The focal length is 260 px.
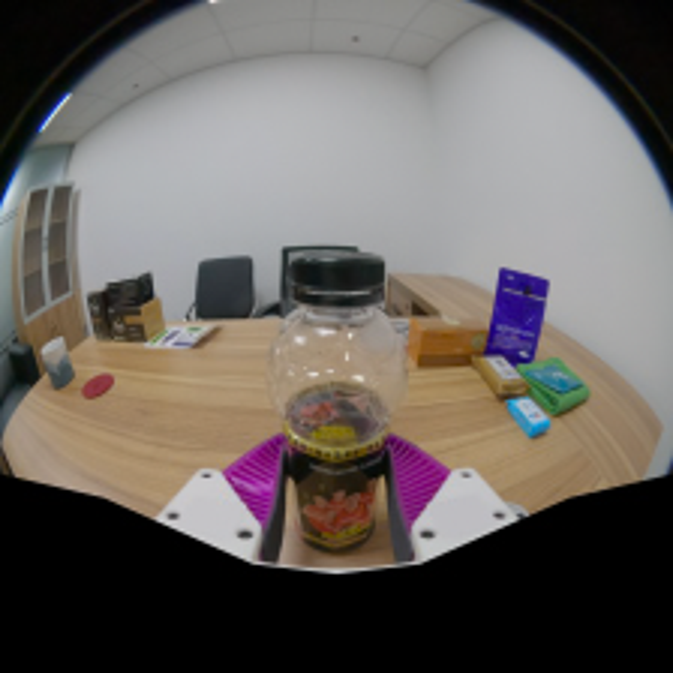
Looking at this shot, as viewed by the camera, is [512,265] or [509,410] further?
[512,265]

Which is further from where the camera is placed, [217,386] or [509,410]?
[217,386]

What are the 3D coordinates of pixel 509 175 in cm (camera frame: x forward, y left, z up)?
(87.3, -82.8, 77.1)

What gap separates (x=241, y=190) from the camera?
1486mm

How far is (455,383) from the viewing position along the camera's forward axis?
16.76 inches

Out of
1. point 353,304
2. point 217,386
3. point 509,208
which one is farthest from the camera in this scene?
point 509,208

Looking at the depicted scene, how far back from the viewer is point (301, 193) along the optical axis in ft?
5.059

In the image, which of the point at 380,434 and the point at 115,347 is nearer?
the point at 380,434

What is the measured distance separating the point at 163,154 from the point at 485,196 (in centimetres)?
221.1

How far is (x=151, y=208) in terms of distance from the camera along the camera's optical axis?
141.8 centimetres

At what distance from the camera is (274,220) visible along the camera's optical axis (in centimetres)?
159.7

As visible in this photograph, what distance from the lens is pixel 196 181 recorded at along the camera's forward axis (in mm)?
1406

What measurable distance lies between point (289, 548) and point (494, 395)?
38.8 cm

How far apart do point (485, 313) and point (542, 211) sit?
567 millimetres

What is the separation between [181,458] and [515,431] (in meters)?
0.450

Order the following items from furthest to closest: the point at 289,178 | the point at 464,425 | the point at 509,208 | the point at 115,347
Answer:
the point at 289,178, the point at 509,208, the point at 115,347, the point at 464,425

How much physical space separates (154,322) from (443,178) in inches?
72.83

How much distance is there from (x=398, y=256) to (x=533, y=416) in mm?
1618

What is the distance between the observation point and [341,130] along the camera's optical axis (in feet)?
4.513

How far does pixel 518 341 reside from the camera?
46.0 cm

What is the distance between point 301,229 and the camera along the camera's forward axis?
1638mm

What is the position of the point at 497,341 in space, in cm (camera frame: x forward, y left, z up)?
(48.8, -34.0, -1.3)

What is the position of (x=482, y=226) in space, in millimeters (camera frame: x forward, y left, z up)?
(1191, -789, 593)
